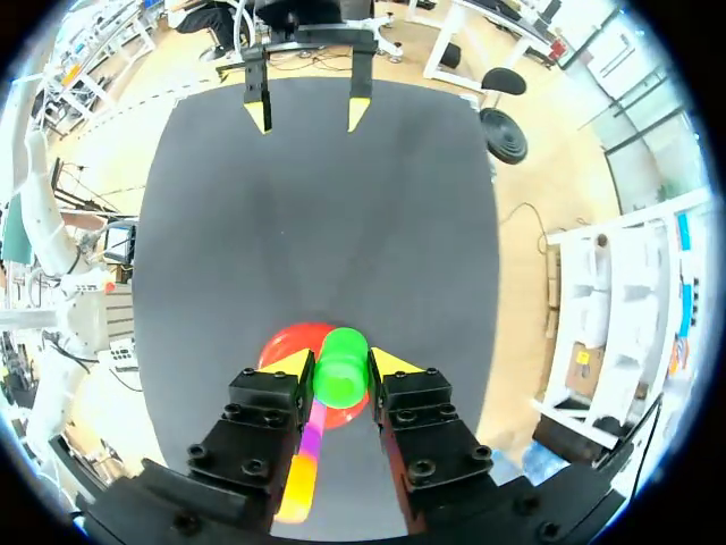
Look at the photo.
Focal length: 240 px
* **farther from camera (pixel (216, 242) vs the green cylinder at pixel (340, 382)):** pixel (216, 242)
